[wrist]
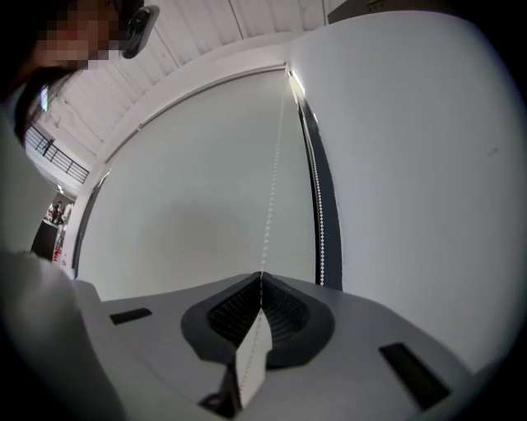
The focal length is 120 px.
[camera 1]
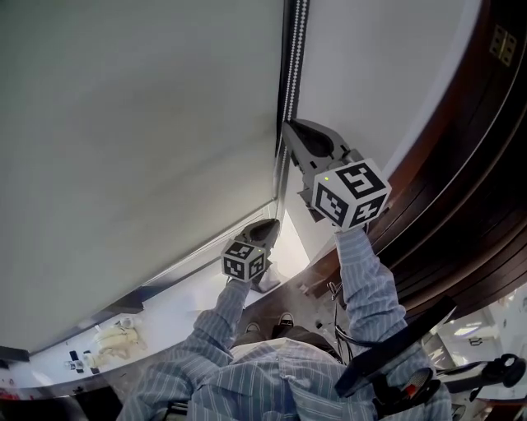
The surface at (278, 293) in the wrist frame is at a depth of 81 millimeters.
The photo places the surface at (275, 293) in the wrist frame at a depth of 84 millimeters.
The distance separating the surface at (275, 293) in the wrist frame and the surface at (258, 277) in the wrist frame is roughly 20 millimeters.
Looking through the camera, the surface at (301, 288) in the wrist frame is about 77 millimeters away.
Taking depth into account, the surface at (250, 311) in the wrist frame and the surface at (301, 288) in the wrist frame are 46 millimeters apart.
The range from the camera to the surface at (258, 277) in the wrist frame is 96 millimeters.
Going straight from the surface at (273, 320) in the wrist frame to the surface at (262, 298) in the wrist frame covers 21 millimeters.
